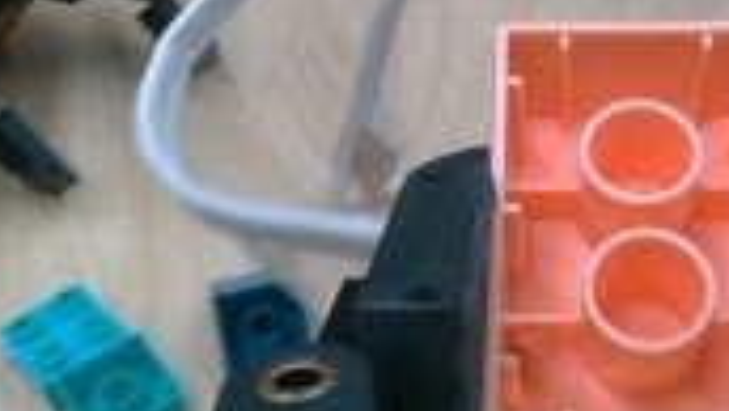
Please report the distance between the lens and the orange brick seen at (654, 239). I need it in inches. Roughly is fine. Use a full sentence.
Answer:
The camera's distance to the orange brick seen at (654, 239) comes out to 3 inches.
how far between pixel (417, 120) and the orange brick seen at (654, 239)
I need it in inches. Roughly is fine. Use a full sentence.
Answer:
The real-world distance between pixel (417, 120) and the orange brick seen at (654, 239) is approximately 14 inches.
What distance separates pixel (447, 362) from the camera? I need it in inches. Roughly is fine. Use a full sentence.
Answer:
Pixel (447, 362) is at a depth of 3 inches.
